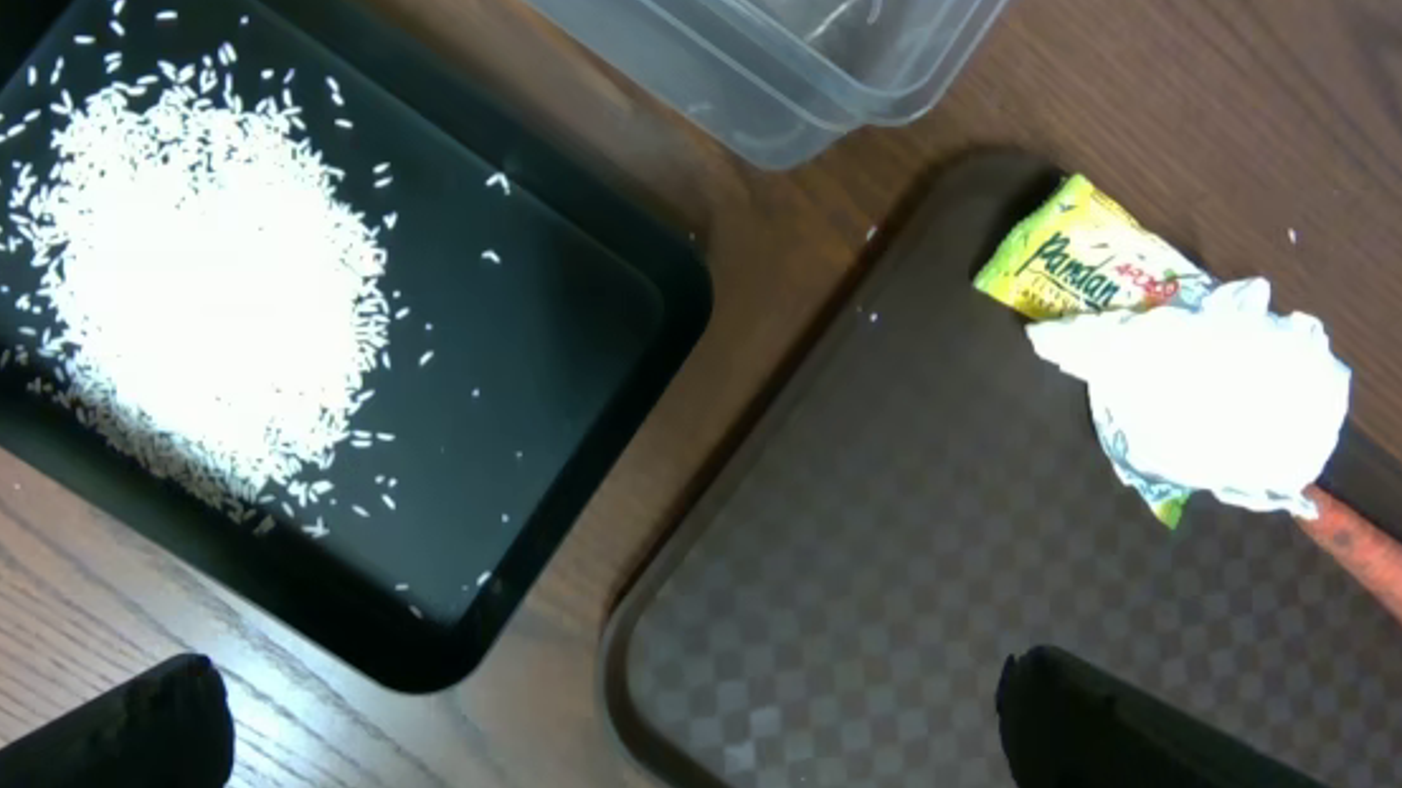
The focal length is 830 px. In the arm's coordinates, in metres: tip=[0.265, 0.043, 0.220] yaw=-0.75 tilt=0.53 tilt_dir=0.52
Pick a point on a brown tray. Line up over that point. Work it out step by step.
Brown tray: pixel (916, 538)
Going straight down, the gripper lands at: (508, 516)
Offset right in the image ≈ 0.167 m
Offset up in the image ≈ -0.009 m
Image right, in the arm's axes = (cos(yaw), sin(yaw)) = (cos(-0.75), sin(-0.75)) = (0.732, -0.682)
Image up, in the arm's axes = (-sin(yaw), cos(yaw)) = (0.682, 0.732)
Move = offset right * image right + offset up * image up = 0.167 * (0.732, -0.682) + (-0.009) * (0.682, 0.732) = (0.116, -0.120) m
New position = tip + move = (0.265, 0.043) + (0.116, -0.120) = (0.381, -0.077) m
Distance to move = sqrt(0.116^2 + (-0.120)^2) = 0.167 m
Lined up before moving (within 0.02 m)? 0.167 >= 0.02, so no
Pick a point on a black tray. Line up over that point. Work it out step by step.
Black tray: pixel (556, 330)
Going straight down, the gripper lands at: (508, 516)
Offset right in the image ≈ 0.018 m
Offset up in the image ≈ 0.073 m
Image right, in the arm's axes = (cos(yaw), sin(yaw)) = (cos(-0.75), sin(-0.75)) = (0.732, -0.682)
Image up, in the arm's axes = (-sin(yaw), cos(yaw)) = (0.682, 0.732)
Move = offset right * image right + offset up * image up = 0.018 * (0.732, -0.682) + 0.073 * (0.682, 0.732) = (0.063, 0.041) m
New position = tip + move = (0.265, 0.043) + (0.063, 0.041) = (0.328, 0.084) m
Distance to move = sqrt(0.063^2 + 0.041^2) = 0.075 m
Lined up before moving (within 0.02 m)? 0.075 >= 0.02, so no
